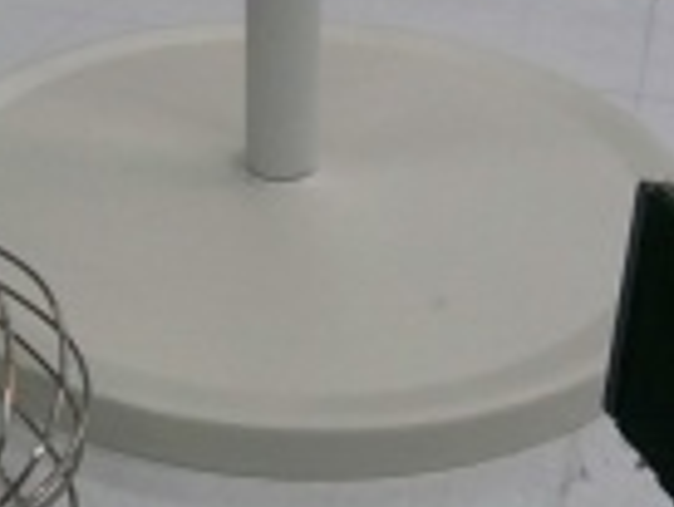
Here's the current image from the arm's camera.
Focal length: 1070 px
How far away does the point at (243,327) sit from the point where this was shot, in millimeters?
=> 232 mm
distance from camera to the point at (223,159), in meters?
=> 0.293 m
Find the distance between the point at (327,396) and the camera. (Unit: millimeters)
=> 216 mm
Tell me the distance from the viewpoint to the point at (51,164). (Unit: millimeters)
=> 285 mm
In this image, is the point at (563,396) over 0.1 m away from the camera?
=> yes
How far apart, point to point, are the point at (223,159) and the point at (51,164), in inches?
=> 1.9 in
